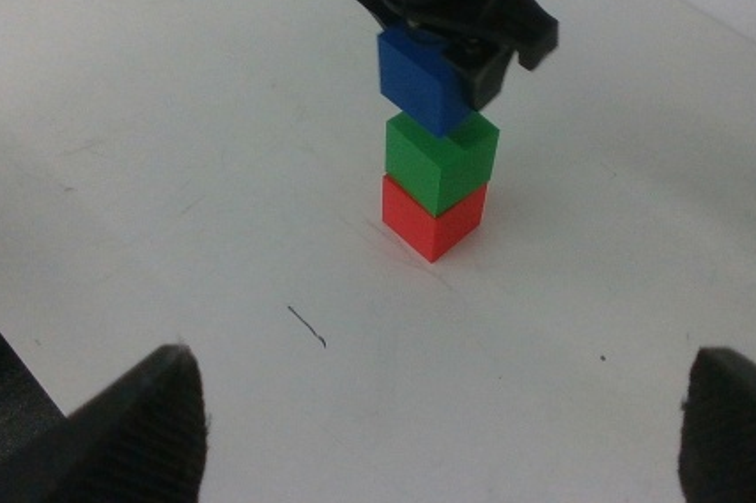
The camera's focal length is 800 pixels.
Query: Give the along-axis distance from the fingertip plane to the green cube at (x=441, y=167). (Unit: cm) No need to be exact. Number only.
Result: 34
Query: Estimate the distance from the fingertips to the blue cube at (x=422, y=87). (Unit: cm) No need to be exact. Number only.
Result: 31
